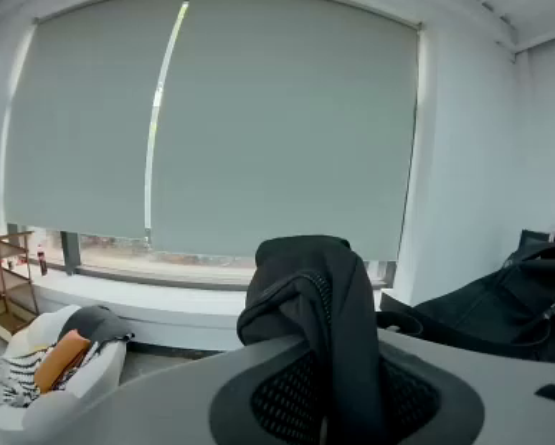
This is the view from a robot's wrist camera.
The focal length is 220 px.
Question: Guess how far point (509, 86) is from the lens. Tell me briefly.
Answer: It's about 1.0 m away.

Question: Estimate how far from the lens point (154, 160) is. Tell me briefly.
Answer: It's 1.2 m away.

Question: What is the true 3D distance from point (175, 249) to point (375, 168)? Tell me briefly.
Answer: They're about 1.3 m apart.

